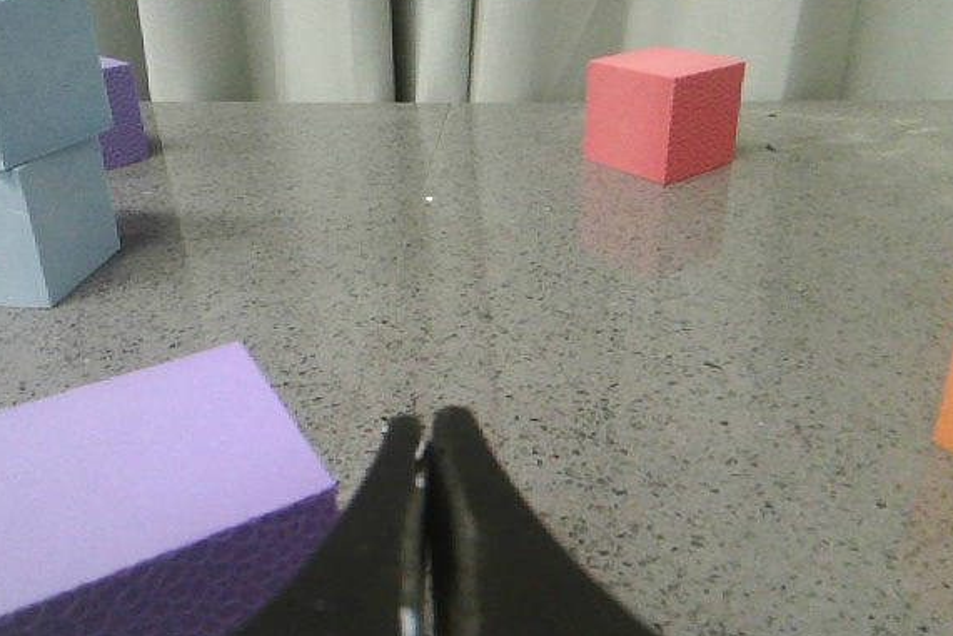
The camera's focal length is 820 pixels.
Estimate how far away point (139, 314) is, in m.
0.34
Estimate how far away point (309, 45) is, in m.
0.63
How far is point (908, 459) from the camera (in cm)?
24.4
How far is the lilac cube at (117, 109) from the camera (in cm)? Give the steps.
Physical span ≈ 6.3 cm
Edges: (107, 57), (128, 162)
Span in the image = √((128 − 107)² + (162 − 57)²) = 107 px
Distance = focal length × physical span / span in the image = 820 × 6.3 / 107 = 48.3 cm
